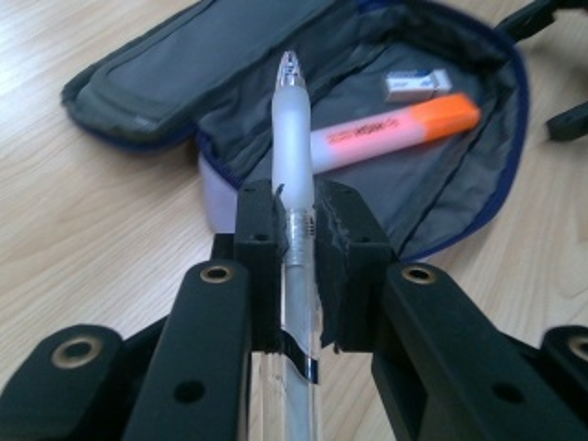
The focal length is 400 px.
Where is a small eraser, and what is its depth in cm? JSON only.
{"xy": [412, 87], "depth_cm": 26.0}
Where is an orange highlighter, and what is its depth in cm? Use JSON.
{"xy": [351, 142], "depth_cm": 22.7}
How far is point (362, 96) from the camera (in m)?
0.267
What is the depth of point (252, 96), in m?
0.236
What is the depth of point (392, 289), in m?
0.074
